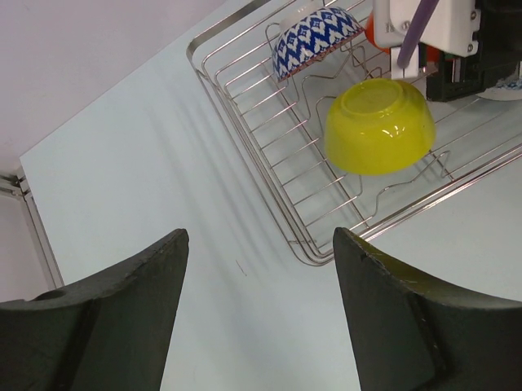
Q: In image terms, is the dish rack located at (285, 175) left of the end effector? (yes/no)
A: no
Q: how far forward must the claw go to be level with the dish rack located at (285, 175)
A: approximately 8.2 inches
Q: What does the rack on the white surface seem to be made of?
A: It seems to be made of metal wire.
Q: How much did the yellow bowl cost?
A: Can't tell from the photo.
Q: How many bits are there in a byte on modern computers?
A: There are eight bits in a byte.
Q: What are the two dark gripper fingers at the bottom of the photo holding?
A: They aren't holding anything.
